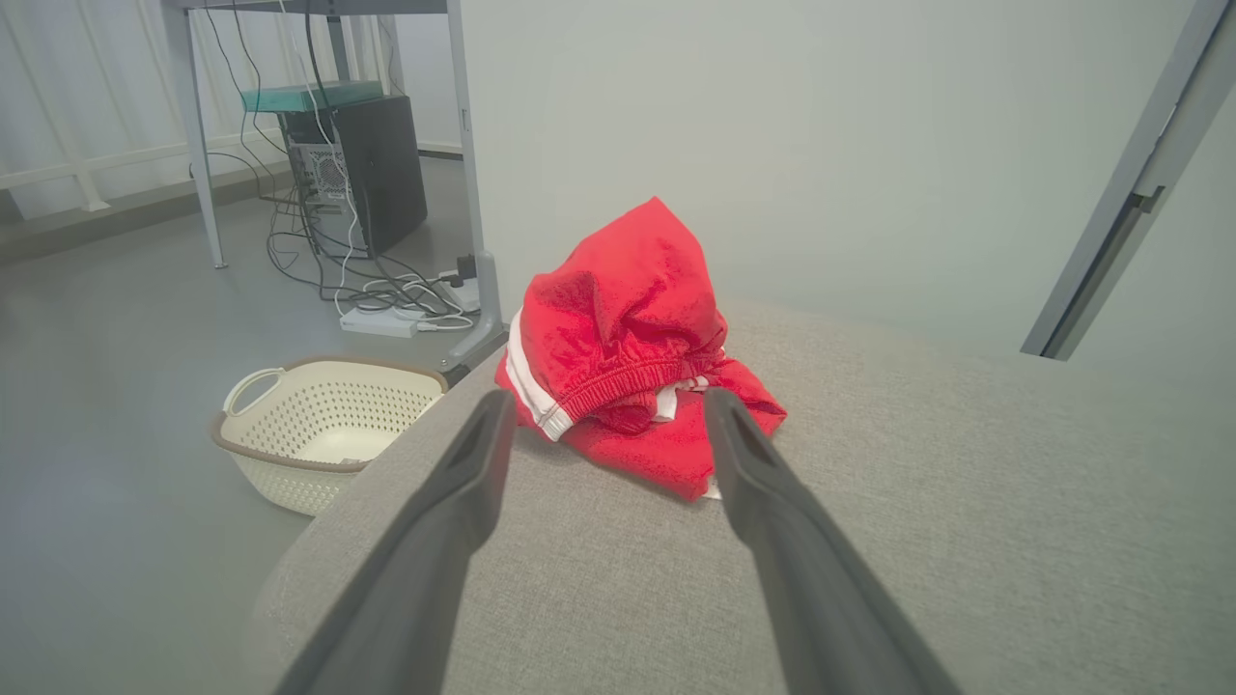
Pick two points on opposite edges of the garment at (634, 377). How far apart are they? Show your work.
Actual size: about 17.1 cm
Endpoints: (567, 258), (701, 495)
Size in pixels = sqrt((701 - 567)^2 + (495 - 258)^2) = 272 px
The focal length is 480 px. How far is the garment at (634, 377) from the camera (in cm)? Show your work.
Depth = focal length * actual size / size in pixels = 480 * 17.1 / 272 = 30.2 cm
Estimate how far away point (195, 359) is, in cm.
107.5
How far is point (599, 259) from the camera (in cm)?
30.5
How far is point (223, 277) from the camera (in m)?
1.466
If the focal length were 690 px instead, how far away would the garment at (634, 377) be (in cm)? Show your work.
Depth = focal length * actual size / size in pixels = 690 * 17.1 / 272 = 43.4 cm
